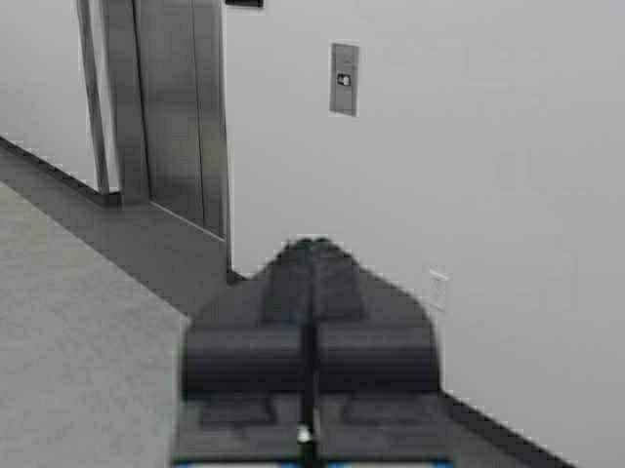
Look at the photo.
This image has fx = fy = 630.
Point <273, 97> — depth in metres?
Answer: around 2.1 metres
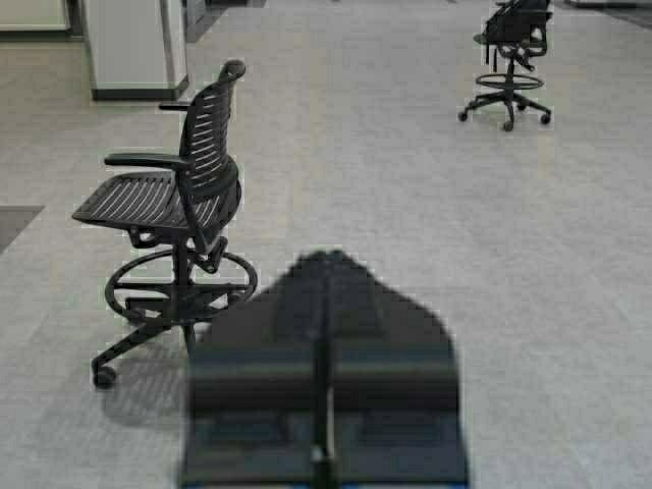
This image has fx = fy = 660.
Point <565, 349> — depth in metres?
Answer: around 2.1 metres
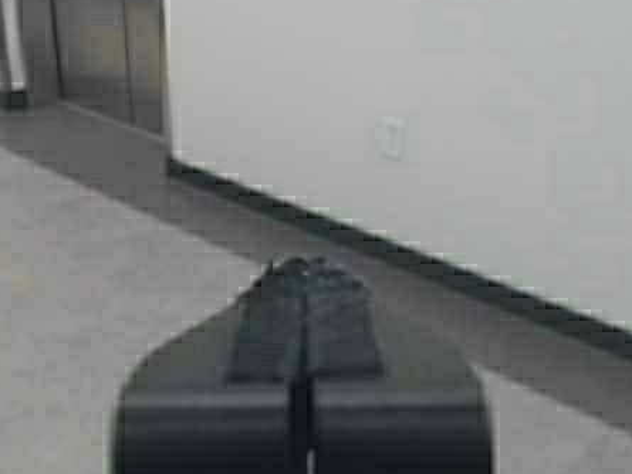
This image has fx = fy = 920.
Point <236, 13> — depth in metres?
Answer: around 3.0 metres
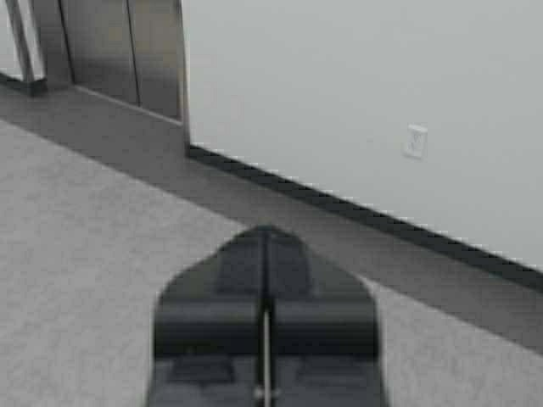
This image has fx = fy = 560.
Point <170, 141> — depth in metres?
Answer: around 2.7 metres
